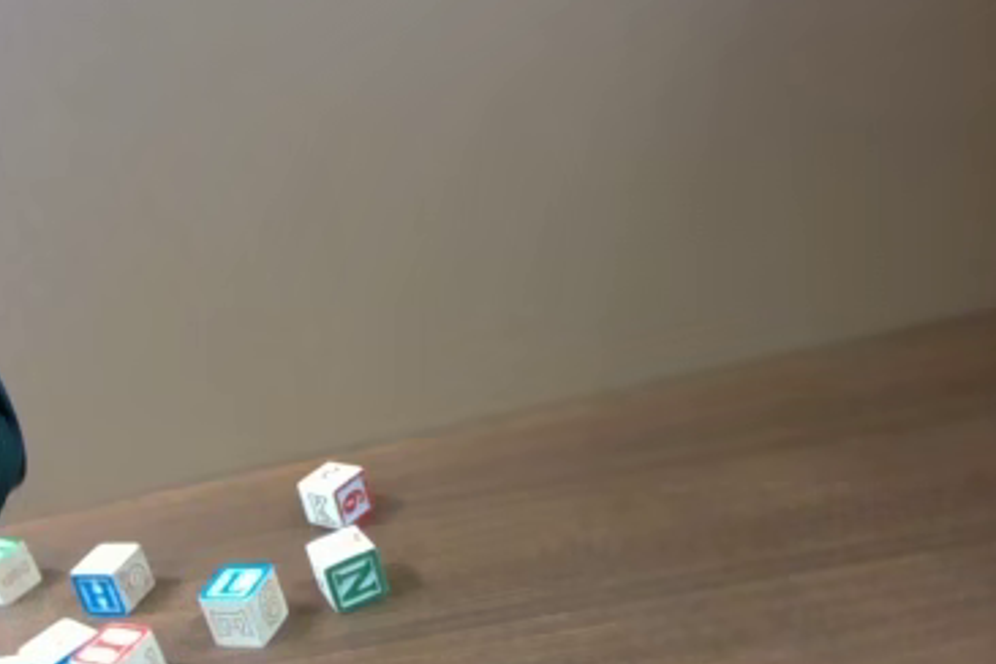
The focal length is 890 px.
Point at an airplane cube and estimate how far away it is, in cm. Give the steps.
Pixel: (243, 608)
Edges: (229, 564), (257, 647)
Span in pixels = √((257 - 229)² + (647 - 564)²) = 88 px
Actual span ≈ 4.4 cm
Distance from the camera = focal length · actual span / span in pixels = 890 · 4.4 / 88 = 44.5 cm
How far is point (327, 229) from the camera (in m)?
0.587
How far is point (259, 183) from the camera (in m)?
0.573
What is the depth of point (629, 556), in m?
0.447
